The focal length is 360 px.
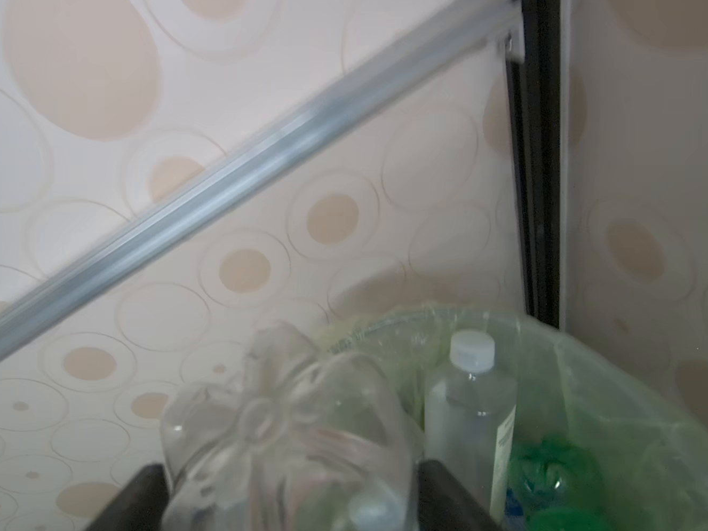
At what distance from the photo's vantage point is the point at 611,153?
34.8cm

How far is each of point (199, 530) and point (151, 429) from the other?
1.670 ft

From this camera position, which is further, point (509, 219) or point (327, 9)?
point (509, 219)

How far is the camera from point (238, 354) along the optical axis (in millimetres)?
454

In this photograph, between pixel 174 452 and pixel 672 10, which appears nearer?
pixel 174 452

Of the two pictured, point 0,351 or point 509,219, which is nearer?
point 0,351

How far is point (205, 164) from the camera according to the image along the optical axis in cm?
30.6

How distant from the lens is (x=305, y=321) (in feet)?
1.506

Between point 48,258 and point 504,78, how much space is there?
45.8 centimetres

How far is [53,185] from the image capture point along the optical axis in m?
0.268

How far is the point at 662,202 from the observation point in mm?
328

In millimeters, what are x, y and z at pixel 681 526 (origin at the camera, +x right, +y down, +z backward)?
(156, 120, -201)

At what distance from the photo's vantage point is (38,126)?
244 millimetres

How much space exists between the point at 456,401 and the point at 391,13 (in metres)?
0.291

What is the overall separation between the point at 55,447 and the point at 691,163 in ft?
2.405

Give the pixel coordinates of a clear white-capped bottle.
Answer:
[470,403]

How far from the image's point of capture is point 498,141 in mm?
404

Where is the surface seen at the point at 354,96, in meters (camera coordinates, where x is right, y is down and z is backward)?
(-0.002, -0.127, -0.297)
